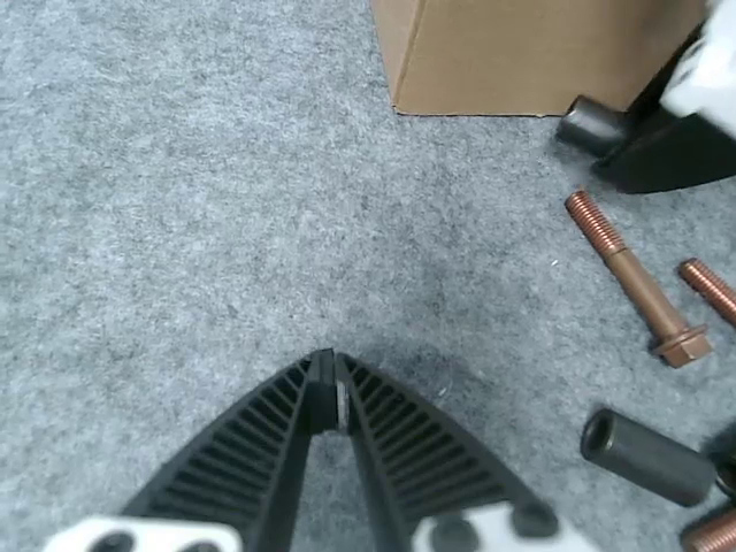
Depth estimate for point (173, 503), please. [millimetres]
Somewhere near 81 mm.
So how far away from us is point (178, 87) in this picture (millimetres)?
Close to 207 mm.
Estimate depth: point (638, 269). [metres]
Roughly 0.194 m.
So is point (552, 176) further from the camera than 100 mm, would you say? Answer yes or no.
yes
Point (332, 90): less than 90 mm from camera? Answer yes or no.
no
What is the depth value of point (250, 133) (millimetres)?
About 203 mm from the camera.
